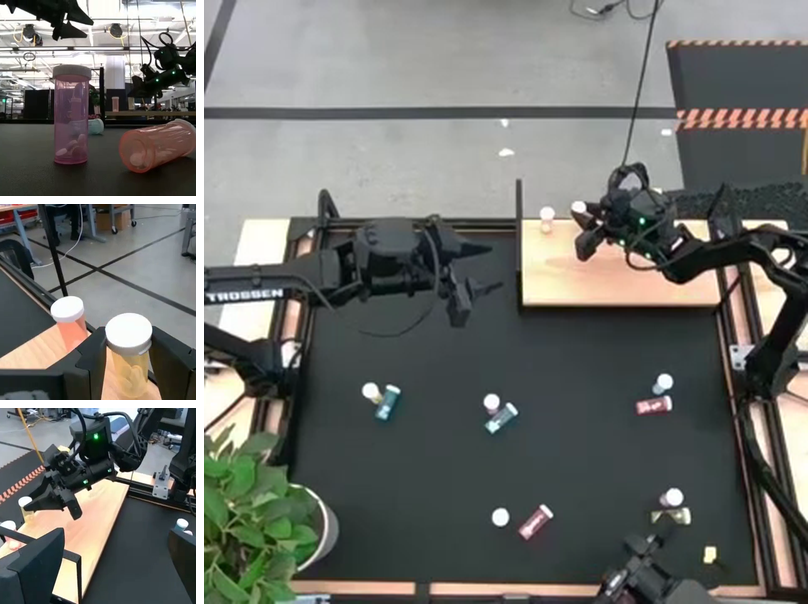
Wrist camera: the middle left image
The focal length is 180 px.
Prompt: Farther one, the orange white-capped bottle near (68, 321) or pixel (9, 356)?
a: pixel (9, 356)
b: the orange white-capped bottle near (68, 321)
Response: a

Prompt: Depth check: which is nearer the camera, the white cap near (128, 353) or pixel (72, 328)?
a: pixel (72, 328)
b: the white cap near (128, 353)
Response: b

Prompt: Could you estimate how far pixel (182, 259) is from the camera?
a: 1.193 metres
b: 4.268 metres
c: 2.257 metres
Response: c

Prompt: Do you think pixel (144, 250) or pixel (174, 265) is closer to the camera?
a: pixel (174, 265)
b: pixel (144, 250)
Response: a

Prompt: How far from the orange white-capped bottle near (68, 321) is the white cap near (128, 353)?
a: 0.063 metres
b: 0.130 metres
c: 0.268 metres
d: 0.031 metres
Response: a

